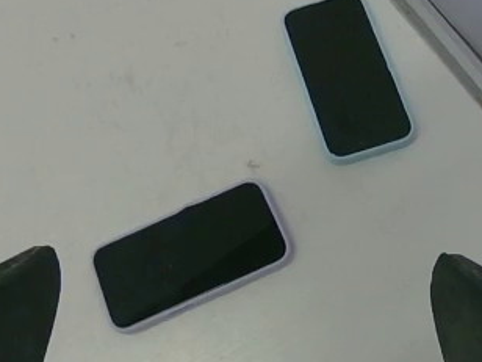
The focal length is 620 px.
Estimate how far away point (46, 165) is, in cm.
53.0
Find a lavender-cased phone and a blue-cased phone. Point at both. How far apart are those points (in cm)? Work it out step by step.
Lavender-cased phone: at (193, 256), depth ≈ 48.4 cm
Blue-cased phone: at (346, 76), depth ≈ 51.3 cm
Offset across the image ≈ 19.2 cm
Depth offset = 51.3 - 48.4 = 2.9 cm
Straight-line distance = sqrt(offset across the image^2 + depth offset^2) = sqrt(19.2^2 + 2.9^2) = 19.4 cm
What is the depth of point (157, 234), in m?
0.494
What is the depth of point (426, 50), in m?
0.523
